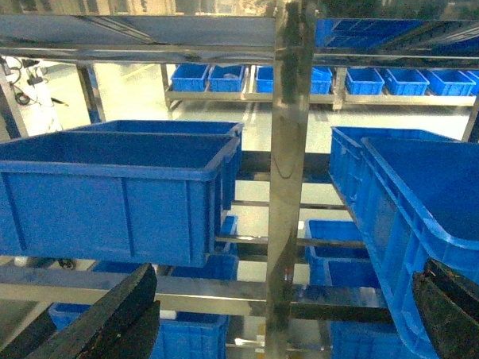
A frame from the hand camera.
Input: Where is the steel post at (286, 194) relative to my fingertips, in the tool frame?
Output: 22 mm to the right / 126 mm down / 256 mm forward
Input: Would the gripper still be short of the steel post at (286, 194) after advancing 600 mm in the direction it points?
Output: No
